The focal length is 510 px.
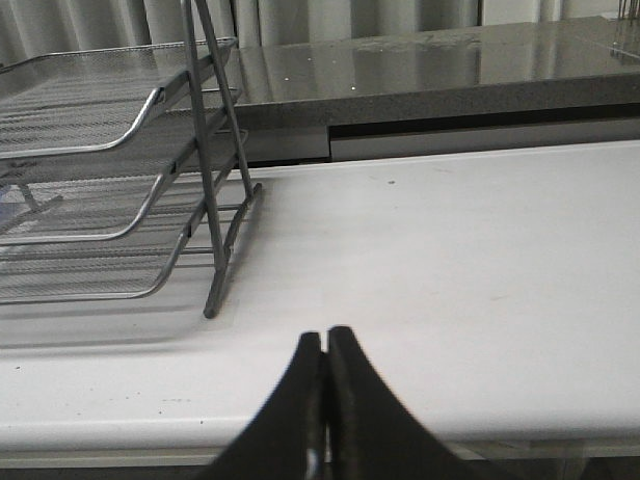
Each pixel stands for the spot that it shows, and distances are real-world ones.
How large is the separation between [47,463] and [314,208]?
36.9 centimetres

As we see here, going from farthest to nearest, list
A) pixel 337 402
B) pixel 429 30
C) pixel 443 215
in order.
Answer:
pixel 429 30 → pixel 443 215 → pixel 337 402

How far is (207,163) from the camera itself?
0.454 meters

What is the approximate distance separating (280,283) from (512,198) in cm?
29.3

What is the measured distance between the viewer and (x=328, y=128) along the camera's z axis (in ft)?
2.367

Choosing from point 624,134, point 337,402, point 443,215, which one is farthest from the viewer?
point 624,134

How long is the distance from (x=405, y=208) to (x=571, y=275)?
20.1 cm

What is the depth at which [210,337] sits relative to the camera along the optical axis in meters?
0.422

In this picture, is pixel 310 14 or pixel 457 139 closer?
pixel 457 139

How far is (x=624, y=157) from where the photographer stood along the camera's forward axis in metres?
0.657

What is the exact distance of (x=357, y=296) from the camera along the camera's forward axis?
45.0 cm

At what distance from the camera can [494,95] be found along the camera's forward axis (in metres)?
0.673

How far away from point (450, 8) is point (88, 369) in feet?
3.878

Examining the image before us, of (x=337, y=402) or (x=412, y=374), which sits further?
(x=412, y=374)

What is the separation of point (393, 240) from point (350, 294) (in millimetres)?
104

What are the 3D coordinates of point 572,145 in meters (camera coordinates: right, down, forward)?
(0.348, -0.130, 0.707)

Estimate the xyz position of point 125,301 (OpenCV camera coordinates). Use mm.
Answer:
(-180, 57, 476)

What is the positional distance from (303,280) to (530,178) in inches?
13.06

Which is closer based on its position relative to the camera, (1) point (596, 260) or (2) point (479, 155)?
(1) point (596, 260)

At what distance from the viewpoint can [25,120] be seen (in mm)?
480

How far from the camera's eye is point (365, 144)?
727 mm

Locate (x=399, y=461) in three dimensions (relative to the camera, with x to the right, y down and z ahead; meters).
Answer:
(0.010, 0.028, 0.065)

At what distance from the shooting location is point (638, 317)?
39.3 centimetres
